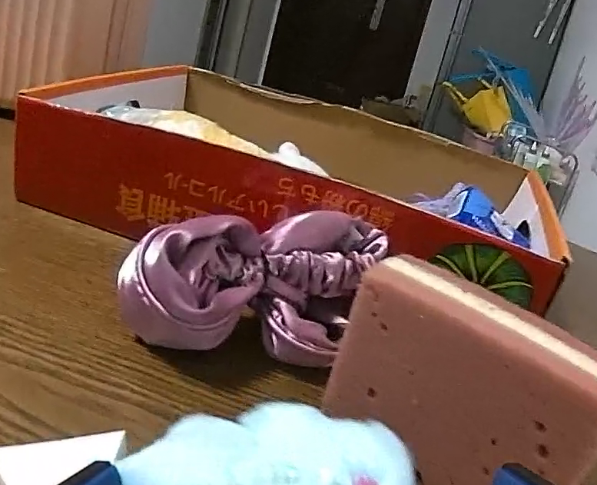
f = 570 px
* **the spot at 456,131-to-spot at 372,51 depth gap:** 1.72 meters
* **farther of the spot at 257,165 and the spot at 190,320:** the spot at 257,165
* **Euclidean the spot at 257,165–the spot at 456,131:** 2.77 meters
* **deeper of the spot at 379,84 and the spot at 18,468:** the spot at 379,84
